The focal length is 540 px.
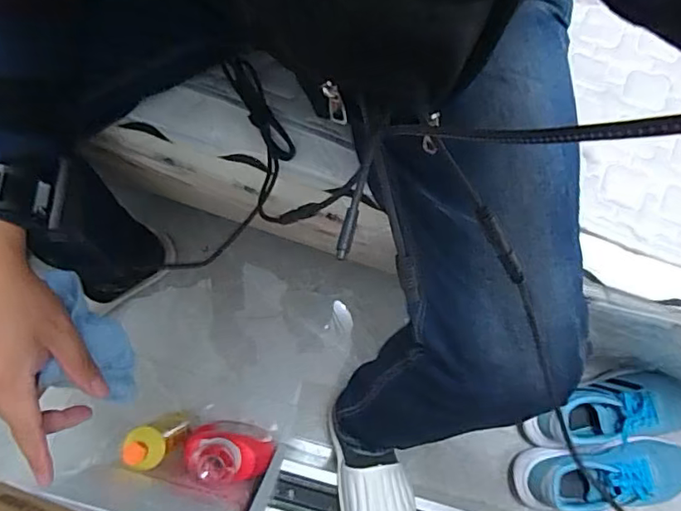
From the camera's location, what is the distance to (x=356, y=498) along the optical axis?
2.694ft

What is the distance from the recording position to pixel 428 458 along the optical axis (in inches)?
38.70

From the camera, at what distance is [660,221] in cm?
59.2

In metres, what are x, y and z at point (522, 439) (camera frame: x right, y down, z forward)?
(0.331, 0.335, 1.016)

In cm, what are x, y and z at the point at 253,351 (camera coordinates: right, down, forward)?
(-16.9, 18.3, 104.4)

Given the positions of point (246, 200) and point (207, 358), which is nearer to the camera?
point (246, 200)

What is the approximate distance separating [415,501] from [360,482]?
0.334ft

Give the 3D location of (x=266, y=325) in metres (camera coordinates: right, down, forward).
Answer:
(-0.145, 0.135, 1.055)

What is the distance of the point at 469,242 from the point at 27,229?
0.374m

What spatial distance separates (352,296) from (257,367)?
8.93 inches

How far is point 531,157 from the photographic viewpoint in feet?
1.494

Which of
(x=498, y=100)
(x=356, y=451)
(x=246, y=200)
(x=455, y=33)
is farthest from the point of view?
(x=356, y=451)

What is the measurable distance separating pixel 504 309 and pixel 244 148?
1.103 feet

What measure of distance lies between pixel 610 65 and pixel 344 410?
1.895 feet

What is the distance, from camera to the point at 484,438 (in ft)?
3.344

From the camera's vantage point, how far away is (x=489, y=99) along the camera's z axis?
18.63 inches

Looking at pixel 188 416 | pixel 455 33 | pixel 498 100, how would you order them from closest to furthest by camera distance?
pixel 455 33, pixel 498 100, pixel 188 416

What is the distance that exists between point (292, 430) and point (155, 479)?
0.889 ft

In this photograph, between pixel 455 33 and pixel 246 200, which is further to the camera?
pixel 246 200

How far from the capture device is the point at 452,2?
34.9 centimetres

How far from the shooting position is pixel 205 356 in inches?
40.71

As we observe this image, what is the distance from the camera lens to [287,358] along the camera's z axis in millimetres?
1039

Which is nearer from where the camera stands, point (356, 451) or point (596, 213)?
point (596, 213)
